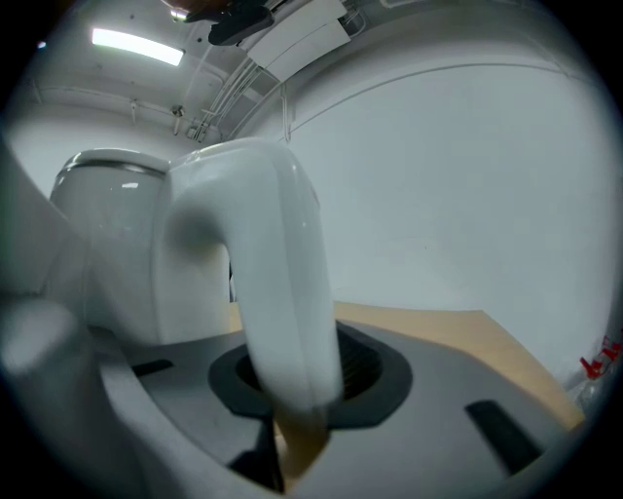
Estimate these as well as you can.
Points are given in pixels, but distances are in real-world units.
Quick check: how far is the spot at (311,132) from the spot at (366,223)? -> 81.9cm.
Find the depth of the spot at (366,223). -> 64.3cm.
How far from the camera would you say the spot at (311,132) is? -> 90.6cm.
Please report the distance between the lens and the spot at (426,261). -> 48.2cm.
Is the spot at (405,278) at less than 70cm from the camera? (Y/N) -> Y.
Please tell me the depth of the spot at (363,265) as seen from the camera. -> 63.9cm.
